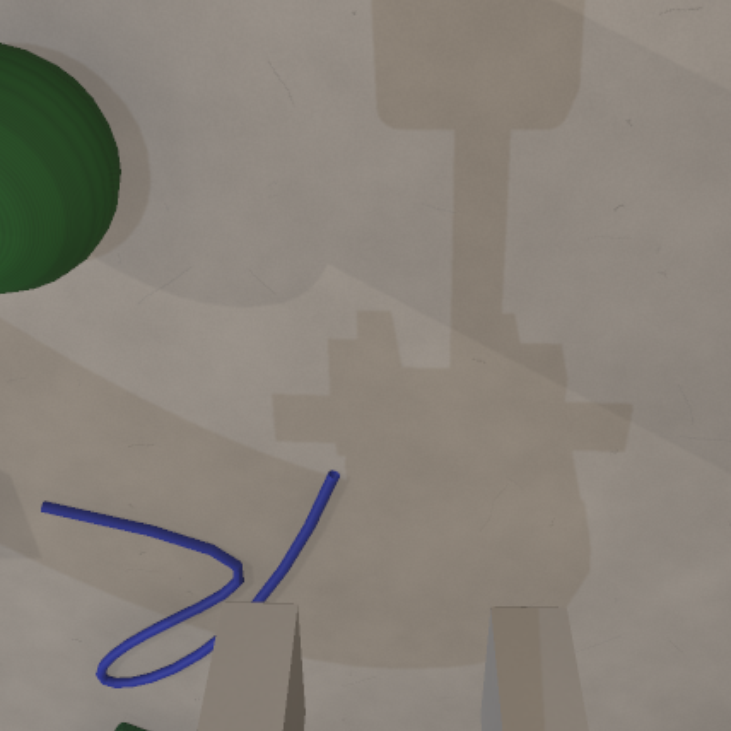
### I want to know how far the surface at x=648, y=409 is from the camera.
0.331 meters

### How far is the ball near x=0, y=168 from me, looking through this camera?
0.232 meters

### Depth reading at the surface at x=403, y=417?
0.343 meters

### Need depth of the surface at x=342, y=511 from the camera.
0.373 meters

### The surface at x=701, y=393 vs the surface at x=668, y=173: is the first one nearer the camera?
nope

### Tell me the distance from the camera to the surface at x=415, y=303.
0.314 meters

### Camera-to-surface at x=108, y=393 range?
0.348 meters

